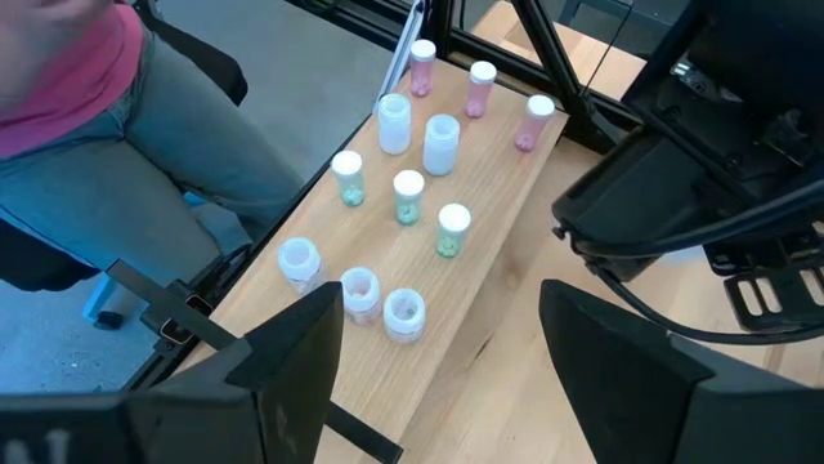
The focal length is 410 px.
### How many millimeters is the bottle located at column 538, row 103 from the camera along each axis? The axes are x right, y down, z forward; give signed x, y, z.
123, -128, 414

